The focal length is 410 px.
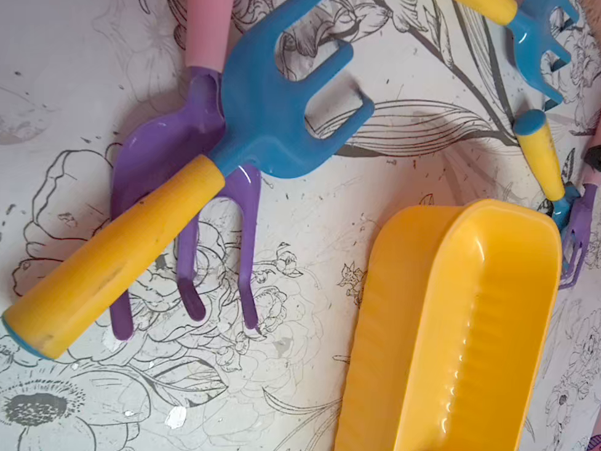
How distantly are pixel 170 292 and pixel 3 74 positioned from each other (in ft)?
0.350

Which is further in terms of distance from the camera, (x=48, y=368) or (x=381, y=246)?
(x=381, y=246)

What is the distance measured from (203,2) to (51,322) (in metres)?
0.139

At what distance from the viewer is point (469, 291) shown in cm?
34.4

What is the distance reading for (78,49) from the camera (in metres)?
0.183

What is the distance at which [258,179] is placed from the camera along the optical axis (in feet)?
0.730

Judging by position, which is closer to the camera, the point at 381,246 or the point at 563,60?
the point at 381,246

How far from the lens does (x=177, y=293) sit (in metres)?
0.218

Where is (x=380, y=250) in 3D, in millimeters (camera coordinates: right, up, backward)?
(53, -16, -269)

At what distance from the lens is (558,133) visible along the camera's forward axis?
400 millimetres

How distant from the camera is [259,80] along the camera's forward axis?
20.4 centimetres

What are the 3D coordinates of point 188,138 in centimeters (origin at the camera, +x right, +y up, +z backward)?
(-5.2, 3.7, -20.2)

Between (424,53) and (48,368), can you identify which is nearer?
(48,368)

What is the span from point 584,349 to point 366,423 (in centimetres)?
43.7

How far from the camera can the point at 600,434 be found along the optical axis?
0.632 meters

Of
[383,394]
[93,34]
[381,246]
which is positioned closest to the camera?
[93,34]

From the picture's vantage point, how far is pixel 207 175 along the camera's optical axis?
19.5 centimetres

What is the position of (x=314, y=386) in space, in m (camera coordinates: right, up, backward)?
(0.009, -0.103, -0.274)

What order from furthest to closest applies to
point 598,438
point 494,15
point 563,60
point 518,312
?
point 598,438 → point 563,60 → point 518,312 → point 494,15

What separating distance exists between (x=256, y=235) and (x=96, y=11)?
0.114 m

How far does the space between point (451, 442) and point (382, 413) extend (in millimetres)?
156

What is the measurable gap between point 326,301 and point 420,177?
0.365 feet

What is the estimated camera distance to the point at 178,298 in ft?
0.714
